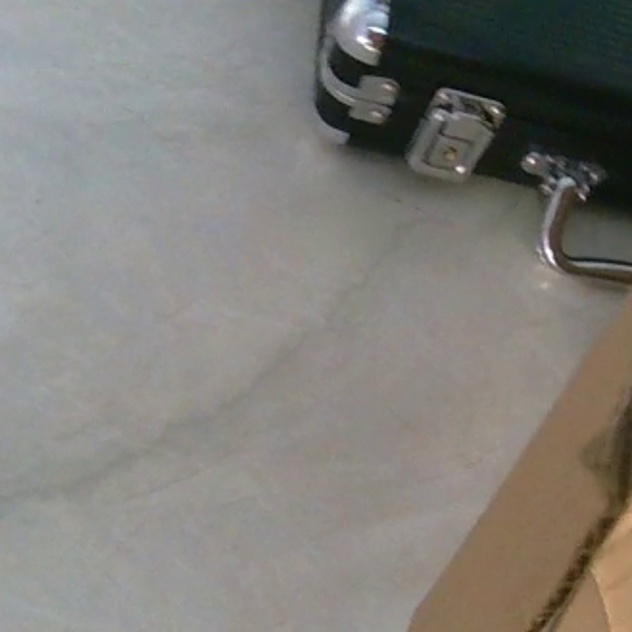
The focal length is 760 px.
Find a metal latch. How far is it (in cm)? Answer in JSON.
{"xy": [454, 133], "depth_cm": 28.2}
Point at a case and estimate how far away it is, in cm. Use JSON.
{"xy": [554, 73], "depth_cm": 26.9}
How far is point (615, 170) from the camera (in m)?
0.30
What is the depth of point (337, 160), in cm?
30.8
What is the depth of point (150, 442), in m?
0.25
